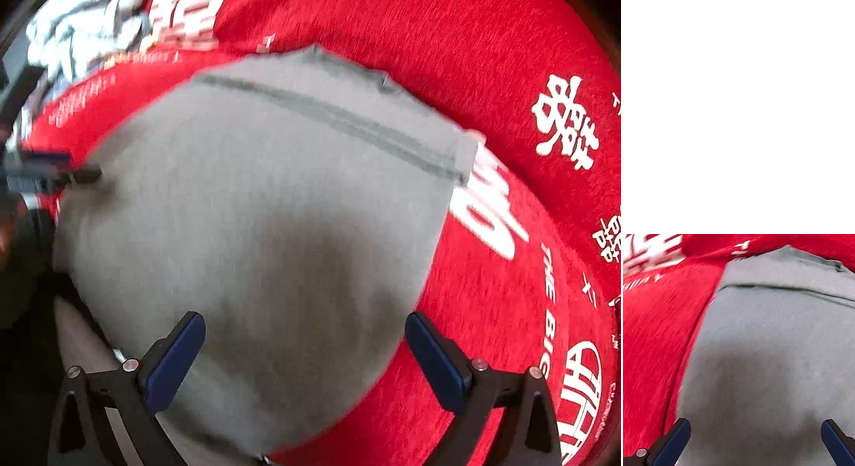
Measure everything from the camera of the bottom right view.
<question>From the camera's point of view, which is nearer: the surface at (x=853, y=427) or the red cloth near (x=627, y=358)?</question>
<answer>surface at (x=853, y=427)</answer>
<question>Say which is nearer to the lens: the surface at (x=733, y=444) or the surface at (x=768, y=305).</question>
<answer>surface at (x=733, y=444)</answer>
<question>Which one is less deep in the scene, the surface at (x=840, y=293) or the surface at (x=779, y=274)?</question>
<answer>surface at (x=840, y=293)</answer>
<question>Find the distance between the surface at (x=824, y=250) and the camera. (Unit: meters)</question>
<answer>0.282</answer>
<question>Depth reading at the surface at (x=802, y=256)? (Unit: meters)</question>
<answer>0.299</answer>
<question>Taking depth into account, what's the distance between the surface at (x=779, y=274) and the red cloth near (x=627, y=358)? (Unit: meters)</question>
<answer>0.285</answer>
